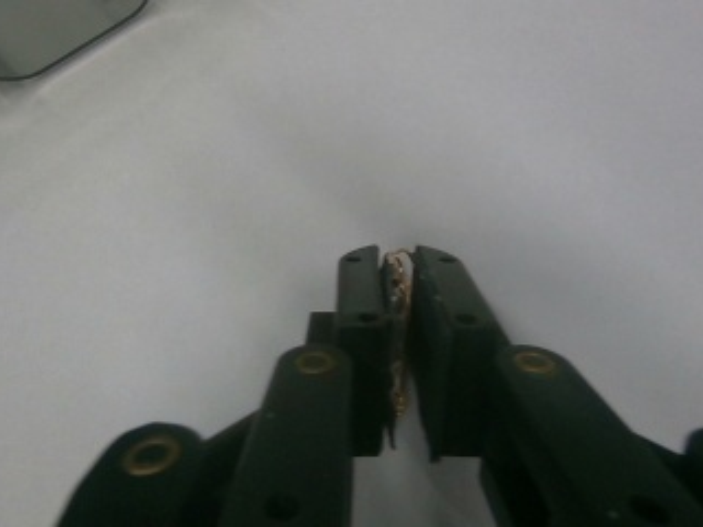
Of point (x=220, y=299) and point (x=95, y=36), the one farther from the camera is point (x=95, y=36).
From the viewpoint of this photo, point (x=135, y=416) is 0.10 m away.
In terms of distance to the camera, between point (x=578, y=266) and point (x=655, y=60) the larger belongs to point (x=655, y=60).
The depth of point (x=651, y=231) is 0.12 m.
